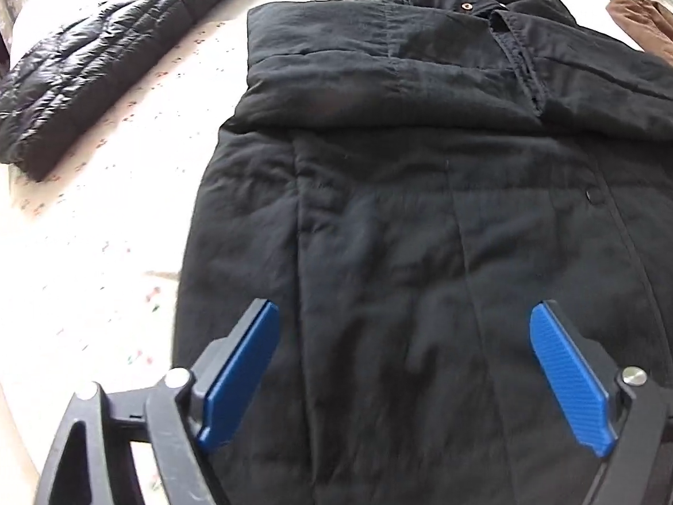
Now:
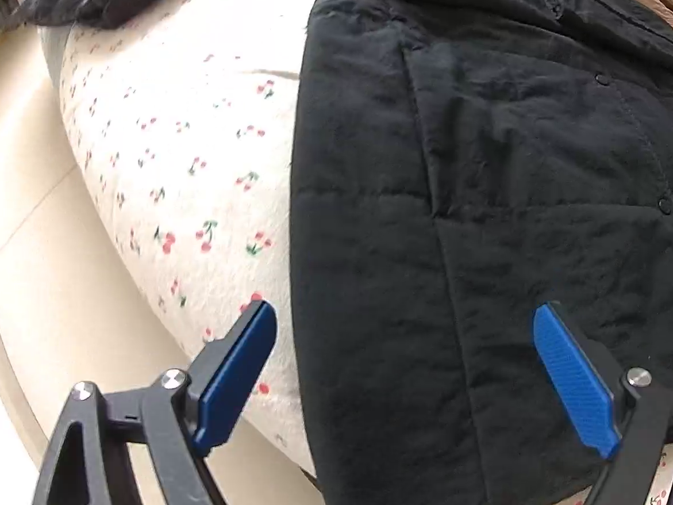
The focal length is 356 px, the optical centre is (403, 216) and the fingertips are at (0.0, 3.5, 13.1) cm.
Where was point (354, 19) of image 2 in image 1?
[246, 189]
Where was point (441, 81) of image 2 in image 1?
[338, 294]
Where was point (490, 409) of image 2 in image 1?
out of view
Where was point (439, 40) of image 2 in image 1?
[361, 193]
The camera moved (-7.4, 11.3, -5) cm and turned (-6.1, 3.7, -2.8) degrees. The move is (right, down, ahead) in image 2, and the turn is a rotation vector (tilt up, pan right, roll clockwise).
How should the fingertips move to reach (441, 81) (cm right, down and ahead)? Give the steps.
Match in image 1: (338, 294)
Lens distortion: small
With the camera's turn undone = (338, 294) rotated by (6.1, -3.7, 2.8) degrees = (312, 252)
Shift in y = 252 − 81 = 171 px
Pixels from centre = 252 − 216 = 36 px
Depth = (focal length × move down − pixels from centre × move ahead) ÷ shift = (356 × 11.3 − 36 × (-5)) ÷ 171 = (4022.8 − (-180)) ÷ 171 = 4202.8 ÷ 171 = 24.6 cm
Right of the camera ≈ 2.7 cm
Down from the camera ≈ -9.9 cm
Offset = (right, down, depth) − fingertips = (2.7, -9.9, 24.6) − (0.0, 3.5, 13.1) = (2.7, -13.4, 11.5) cm
Between the fingers? no
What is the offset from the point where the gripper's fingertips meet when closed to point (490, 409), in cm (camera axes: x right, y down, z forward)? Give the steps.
Match in image 1: out of view, so can't triangulate
Depth by eye ≈ 15.2 cm
Right of the camera ≈ 4.3 cm
Down from the camera ≈ 9.4 cm
Offset = (right, down, depth) − fingertips = (4.3, 9.4, 15.2) − (0.0, 3.5, 13.1) = (4.3, 5.9, 2.1) cm
Between the fingers? no
